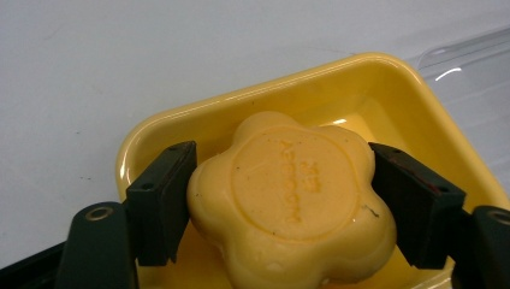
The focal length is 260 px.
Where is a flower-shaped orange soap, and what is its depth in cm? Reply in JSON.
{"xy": [291, 213], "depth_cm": 6.4}
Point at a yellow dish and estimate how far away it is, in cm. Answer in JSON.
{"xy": [363, 93], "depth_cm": 12.5}
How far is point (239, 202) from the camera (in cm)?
6.6
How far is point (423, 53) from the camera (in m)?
0.163
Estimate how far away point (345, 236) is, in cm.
6.2
